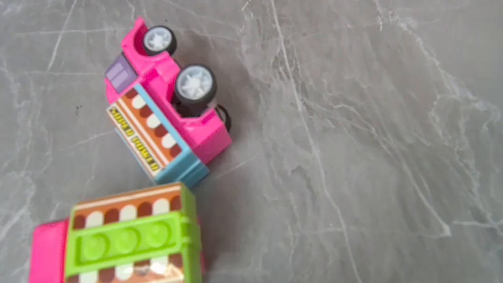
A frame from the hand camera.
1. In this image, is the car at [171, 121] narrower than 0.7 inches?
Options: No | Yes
No
